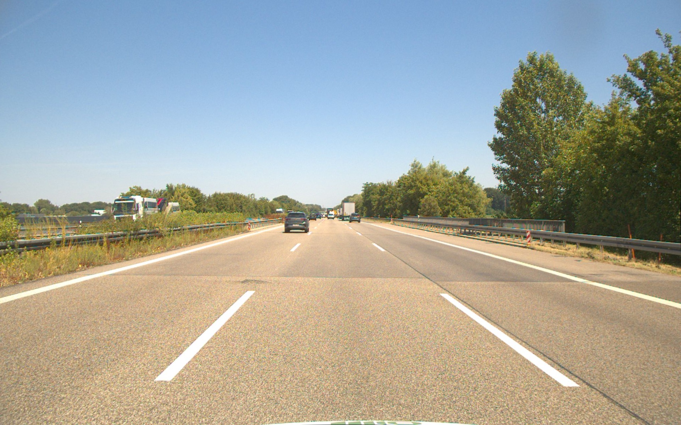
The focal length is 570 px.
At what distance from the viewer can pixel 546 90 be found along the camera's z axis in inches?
1377

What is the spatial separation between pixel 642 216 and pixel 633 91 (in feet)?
15.9

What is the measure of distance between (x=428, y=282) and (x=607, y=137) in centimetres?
1621

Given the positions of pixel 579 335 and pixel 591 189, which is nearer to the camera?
pixel 579 335

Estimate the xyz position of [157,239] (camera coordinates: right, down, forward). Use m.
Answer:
(-7.74, 1.19, 23.48)

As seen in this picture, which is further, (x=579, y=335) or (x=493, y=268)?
(x=493, y=268)

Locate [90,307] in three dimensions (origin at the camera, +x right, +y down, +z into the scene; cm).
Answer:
(-411, 150, 920)

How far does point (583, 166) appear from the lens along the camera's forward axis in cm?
2986

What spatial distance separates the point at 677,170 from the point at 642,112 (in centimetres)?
373

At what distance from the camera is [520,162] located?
35.8 meters

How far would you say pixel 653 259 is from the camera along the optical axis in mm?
18146

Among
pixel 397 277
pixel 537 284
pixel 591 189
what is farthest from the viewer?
pixel 591 189

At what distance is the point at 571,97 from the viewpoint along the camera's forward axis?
3499 centimetres

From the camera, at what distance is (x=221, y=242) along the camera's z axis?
29.5 metres

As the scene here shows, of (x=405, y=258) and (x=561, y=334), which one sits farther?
(x=405, y=258)

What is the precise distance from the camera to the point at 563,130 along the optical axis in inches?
1342

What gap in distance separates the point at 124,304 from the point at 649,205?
64.9ft

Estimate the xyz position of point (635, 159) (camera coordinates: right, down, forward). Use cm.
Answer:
(1219, -197, 2411)

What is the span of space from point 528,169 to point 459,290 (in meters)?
26.7

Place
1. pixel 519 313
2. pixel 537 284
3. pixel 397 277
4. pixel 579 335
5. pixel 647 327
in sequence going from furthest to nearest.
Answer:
pixel 397 277 → pixel 537 284 → pixel 519 313 → pixel 647 327 → pixel 579 335

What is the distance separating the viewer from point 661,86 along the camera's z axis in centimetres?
1903

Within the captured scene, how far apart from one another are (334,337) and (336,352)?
834mm

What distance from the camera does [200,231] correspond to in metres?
32.1
